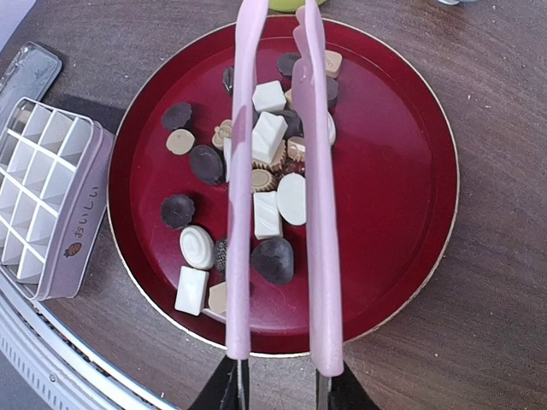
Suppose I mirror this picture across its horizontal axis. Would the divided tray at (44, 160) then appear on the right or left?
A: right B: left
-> B: left
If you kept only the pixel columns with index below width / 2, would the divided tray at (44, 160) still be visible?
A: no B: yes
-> B: yes
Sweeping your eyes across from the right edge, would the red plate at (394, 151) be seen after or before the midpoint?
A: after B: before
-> B: before
